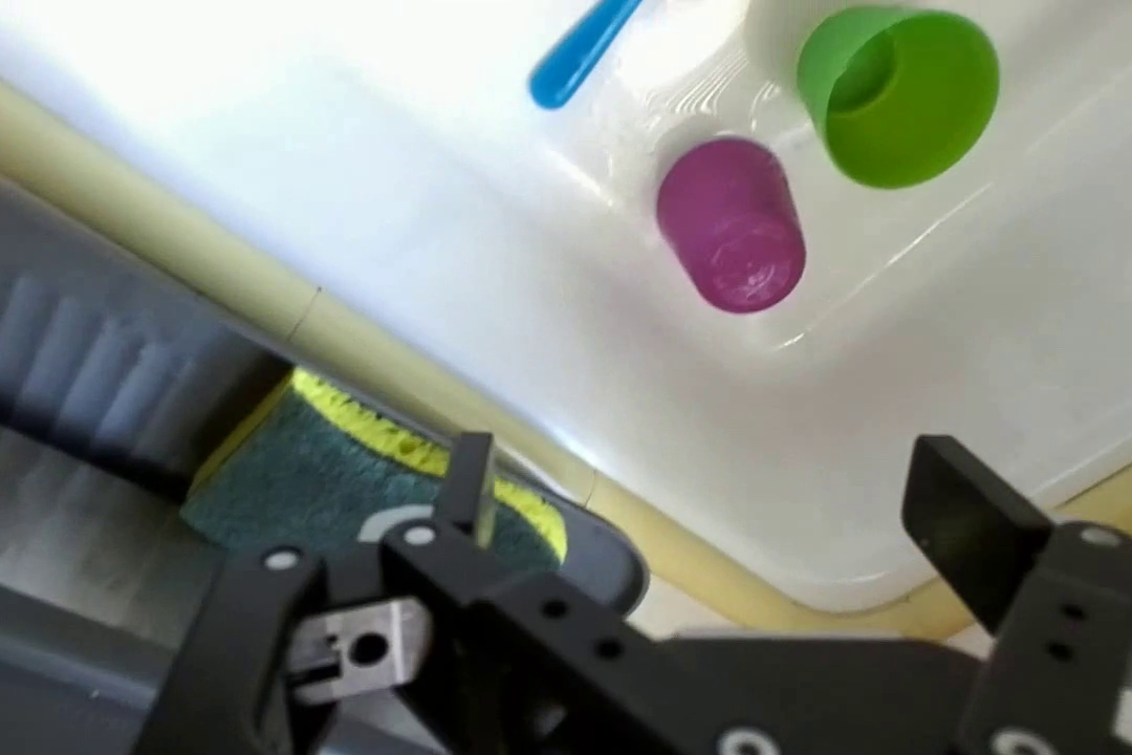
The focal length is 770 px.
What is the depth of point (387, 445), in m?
0.25
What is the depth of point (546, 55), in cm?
40.3
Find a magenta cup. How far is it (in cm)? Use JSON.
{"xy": [731, 224], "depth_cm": 37.7}
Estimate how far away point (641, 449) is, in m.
0.39
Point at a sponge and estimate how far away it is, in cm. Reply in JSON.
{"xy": [336, 472], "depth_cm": 25.0}
